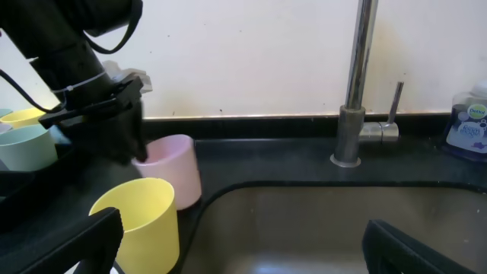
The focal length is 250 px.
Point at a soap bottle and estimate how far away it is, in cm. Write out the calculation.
Position in the image: (465, 121)
Opposite edges: (464, 92), (464, 157)
Size in the image = 157 − 92 = 65 px
Physical size ≈ 12.0 cm
Depth = focal length × physical size ÷ size in the image = 250 × 12.0 ÷ 65 = 46.2 cm
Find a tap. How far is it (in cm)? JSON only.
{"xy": [354, 99], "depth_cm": 39.6}
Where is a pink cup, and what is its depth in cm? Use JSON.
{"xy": [171, 167], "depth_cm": 30.2}
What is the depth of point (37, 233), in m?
0.320
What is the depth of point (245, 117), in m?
0.500
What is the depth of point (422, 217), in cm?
36.7
